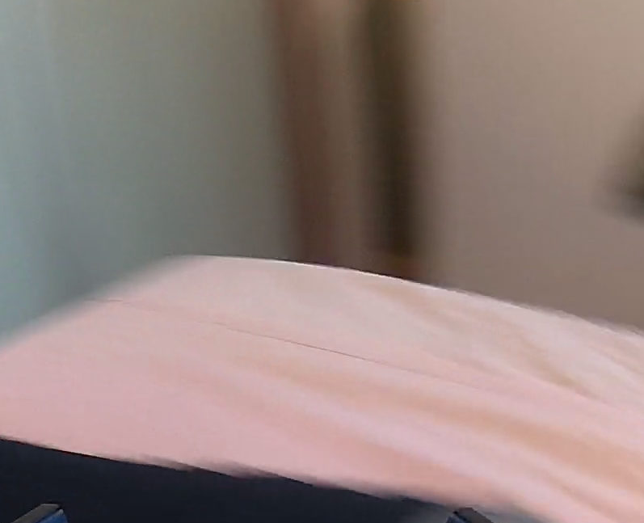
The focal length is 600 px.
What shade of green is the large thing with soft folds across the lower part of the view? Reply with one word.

Pink

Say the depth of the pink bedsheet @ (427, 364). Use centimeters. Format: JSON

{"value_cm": 48.6}

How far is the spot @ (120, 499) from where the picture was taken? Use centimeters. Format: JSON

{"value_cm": 34.2}

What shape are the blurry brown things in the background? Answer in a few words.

Tall, narrow vertical strips

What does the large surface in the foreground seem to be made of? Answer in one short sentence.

It seems to be made of soft fabric.

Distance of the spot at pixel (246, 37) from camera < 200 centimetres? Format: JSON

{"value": true}

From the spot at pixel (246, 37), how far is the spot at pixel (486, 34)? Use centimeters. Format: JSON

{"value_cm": 52.7}

